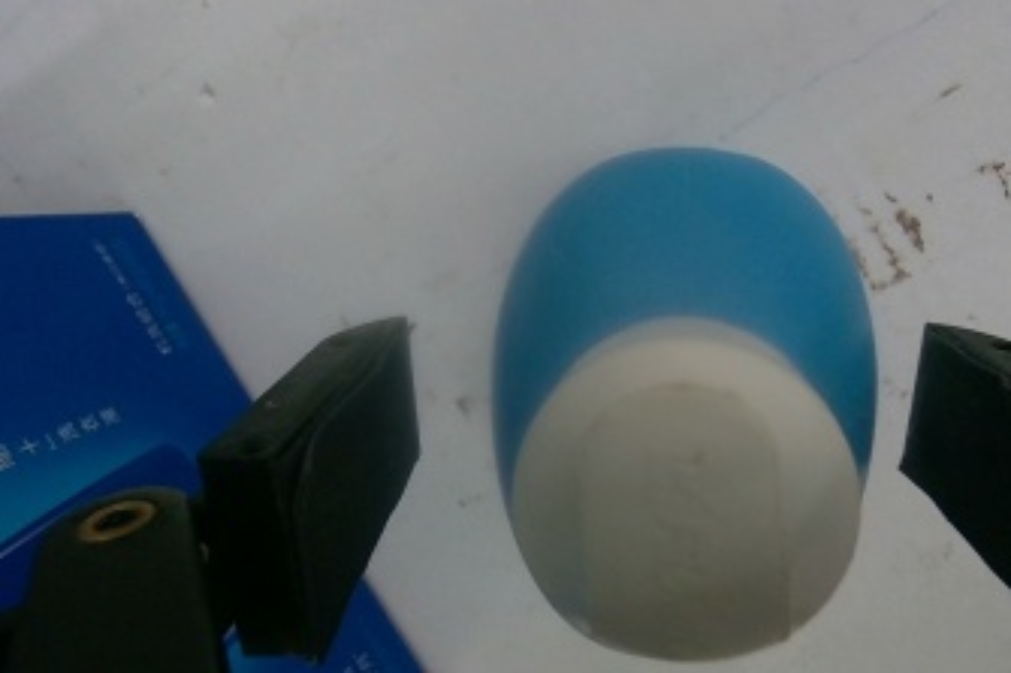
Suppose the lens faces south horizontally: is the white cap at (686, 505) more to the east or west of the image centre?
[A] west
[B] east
A

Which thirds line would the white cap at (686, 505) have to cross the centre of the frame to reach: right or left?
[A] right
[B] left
B

